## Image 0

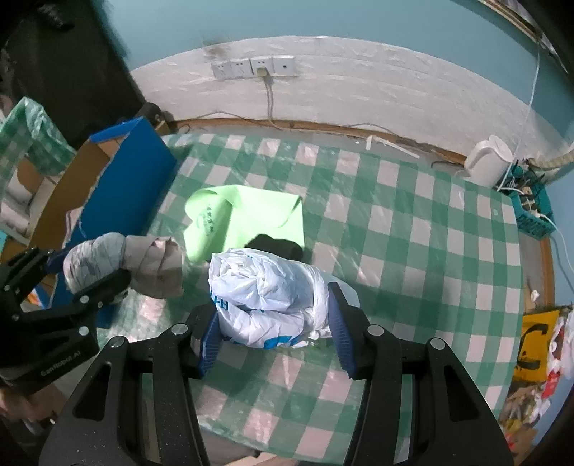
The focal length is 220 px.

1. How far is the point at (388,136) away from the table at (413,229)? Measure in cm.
Around 69.1 centimeters.
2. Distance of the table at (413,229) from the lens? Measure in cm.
Around 25.3 centimeters.
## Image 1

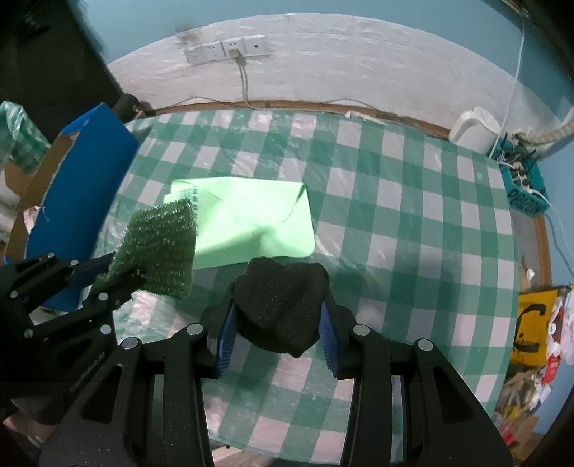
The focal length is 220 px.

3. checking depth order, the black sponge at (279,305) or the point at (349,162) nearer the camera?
The black sponge at (279,305).
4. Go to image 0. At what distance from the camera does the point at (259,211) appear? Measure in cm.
Around 28.9 centimeters.
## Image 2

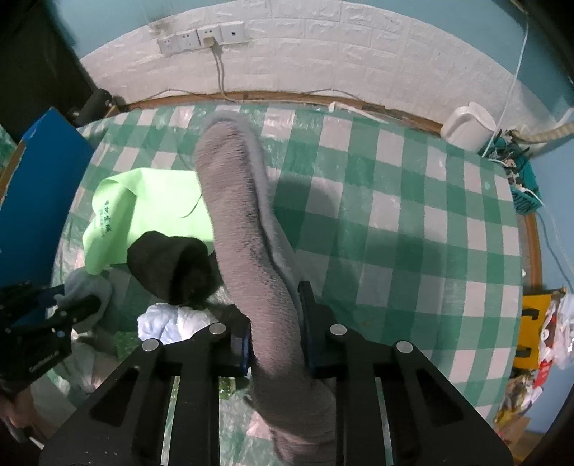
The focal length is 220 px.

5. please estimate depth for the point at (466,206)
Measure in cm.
Around 18.0 centimeters.
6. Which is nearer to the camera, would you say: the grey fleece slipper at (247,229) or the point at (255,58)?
The grey fleece slipper at (247,229).
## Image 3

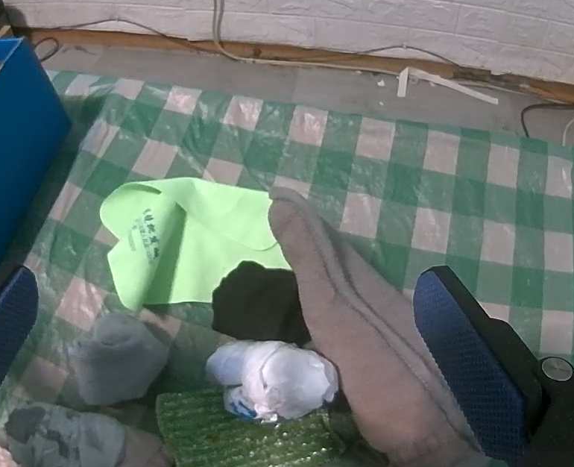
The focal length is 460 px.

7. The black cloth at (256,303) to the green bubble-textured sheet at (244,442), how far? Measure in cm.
Around 9.1 centimeters.
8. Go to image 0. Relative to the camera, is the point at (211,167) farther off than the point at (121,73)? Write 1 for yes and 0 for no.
0
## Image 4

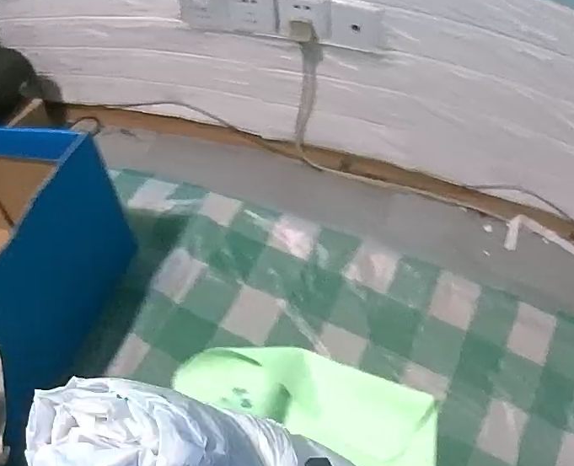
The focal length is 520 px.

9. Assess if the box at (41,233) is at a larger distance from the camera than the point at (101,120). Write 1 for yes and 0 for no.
0
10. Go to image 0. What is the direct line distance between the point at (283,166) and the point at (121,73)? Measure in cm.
Around 109.6 centimeters.
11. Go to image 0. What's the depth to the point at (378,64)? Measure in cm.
Around 50.7 centimeters.
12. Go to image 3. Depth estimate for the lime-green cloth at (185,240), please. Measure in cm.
Around 35.5 centimeters.
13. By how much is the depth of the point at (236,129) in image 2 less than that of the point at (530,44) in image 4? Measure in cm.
59.4 centimeters.
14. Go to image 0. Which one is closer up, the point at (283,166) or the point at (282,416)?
The point at (282,416).
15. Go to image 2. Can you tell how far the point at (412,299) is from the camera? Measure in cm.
Around 16.6 centimeters.
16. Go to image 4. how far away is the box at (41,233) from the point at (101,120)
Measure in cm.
Around 92.4 centimeters.
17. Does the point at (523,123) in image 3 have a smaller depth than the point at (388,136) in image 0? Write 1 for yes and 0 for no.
0
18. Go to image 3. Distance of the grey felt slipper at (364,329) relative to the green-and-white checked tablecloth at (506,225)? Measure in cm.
Around 19.4 centimeters.
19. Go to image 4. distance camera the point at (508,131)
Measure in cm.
Around 80.4 centimeters.
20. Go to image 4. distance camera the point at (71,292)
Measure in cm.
Around 29.4 centimeters.
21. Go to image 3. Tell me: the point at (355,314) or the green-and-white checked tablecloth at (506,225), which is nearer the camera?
The point at (355,314).
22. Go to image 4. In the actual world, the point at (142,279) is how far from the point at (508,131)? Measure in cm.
Around 69.0 centimeters.
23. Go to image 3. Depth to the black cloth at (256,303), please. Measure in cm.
Around 29.1 centimeters.
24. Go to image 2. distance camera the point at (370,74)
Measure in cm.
Around 54.5 centimeters.
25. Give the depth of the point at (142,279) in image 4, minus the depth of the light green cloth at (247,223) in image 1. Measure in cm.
9.9 centimeters.
